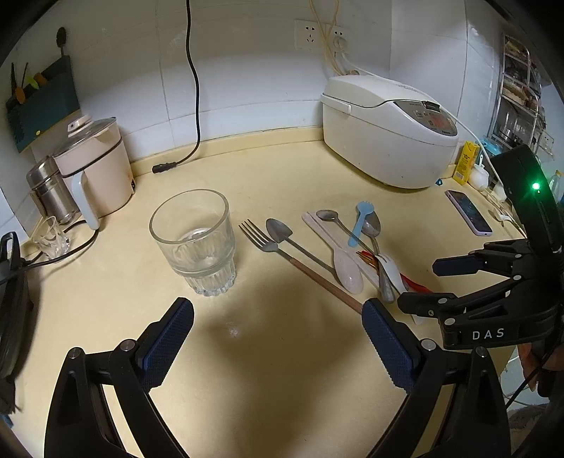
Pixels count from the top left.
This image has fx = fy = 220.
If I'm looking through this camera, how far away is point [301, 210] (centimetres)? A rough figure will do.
That's 36 centimetres.

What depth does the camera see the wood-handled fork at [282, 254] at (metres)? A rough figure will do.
The depth is 0.30 metres.

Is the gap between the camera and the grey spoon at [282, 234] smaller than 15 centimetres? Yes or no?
No.

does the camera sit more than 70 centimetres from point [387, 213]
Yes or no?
No.

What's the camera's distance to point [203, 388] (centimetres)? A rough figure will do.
The depth is 17 centimetres.

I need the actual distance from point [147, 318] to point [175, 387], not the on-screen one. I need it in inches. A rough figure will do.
About 4 inches apart.

